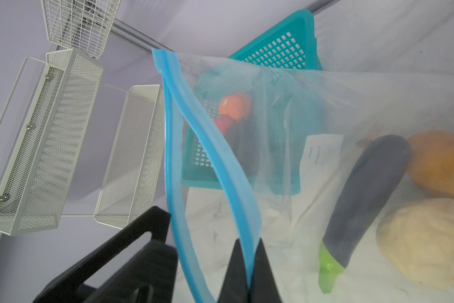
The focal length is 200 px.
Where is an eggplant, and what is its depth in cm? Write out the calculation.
Pixel: (380, 166)
Endpoints: (320, 264), (400, 136)
Apparent size = sqrt((400 - 320)**2 + (264 - 136)**2) = 151 px
Real size ~ 17.0 cm
Distance from the camera = focal length * real size / apparent size = 200 * 17.0 / 151 = 22.5 cm
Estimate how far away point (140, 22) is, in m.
0.57
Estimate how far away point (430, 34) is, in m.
0.27
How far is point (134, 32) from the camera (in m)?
0.60
